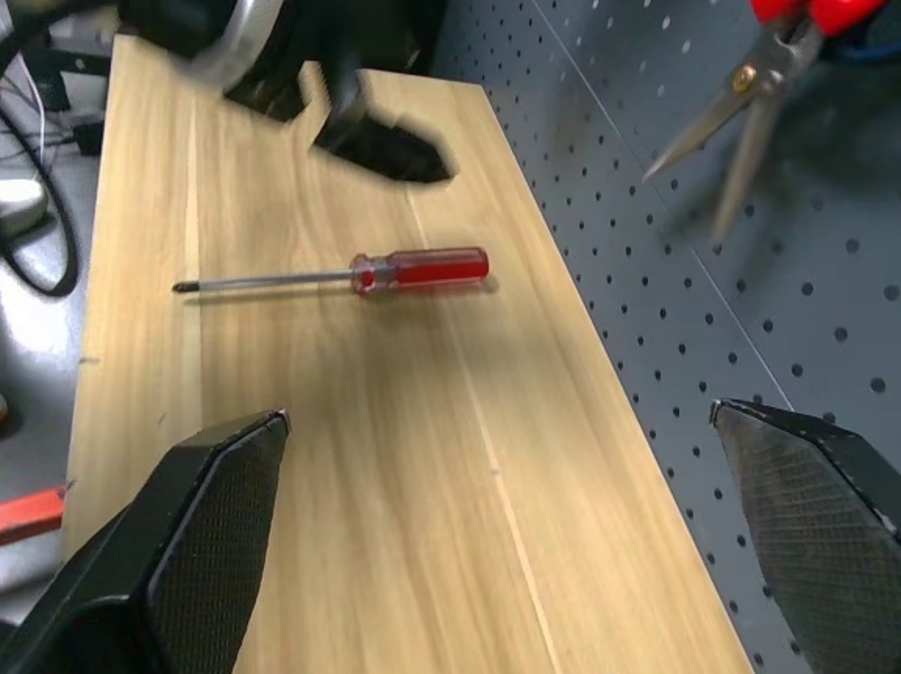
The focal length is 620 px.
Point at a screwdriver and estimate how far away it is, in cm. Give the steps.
Position in the image: (423, 269)
Edges: (174, 291), (488, 263)
Size in pixels = √((488 - 174)² + (291 - 263)²) = 315 px
Actual size ≈ 18.1 cm
Depth = focal length · actual size / size in pixels = 620 · 18.1 / 315 = 35.6 cm
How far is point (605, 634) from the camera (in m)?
0.278
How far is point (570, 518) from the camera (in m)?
0.310
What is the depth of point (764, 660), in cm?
28.2
